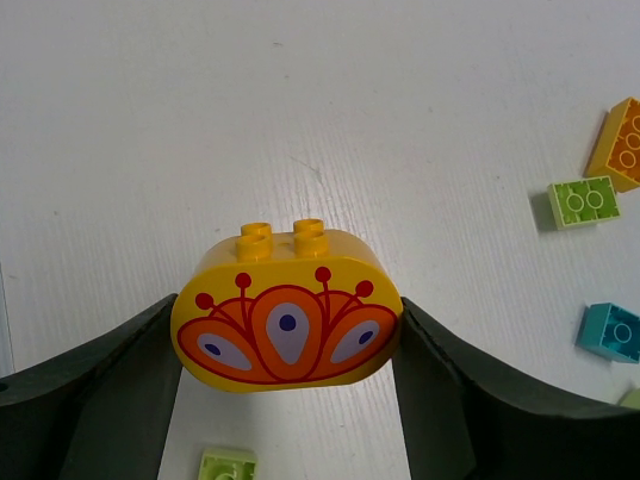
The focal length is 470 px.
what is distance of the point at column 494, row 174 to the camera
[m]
roughly 0.350 m
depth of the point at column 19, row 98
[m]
roughly 0.303 m
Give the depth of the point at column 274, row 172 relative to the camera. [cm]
roughly 32.2 cm
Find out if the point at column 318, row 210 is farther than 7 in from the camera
yes
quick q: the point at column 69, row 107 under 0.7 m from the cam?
yes
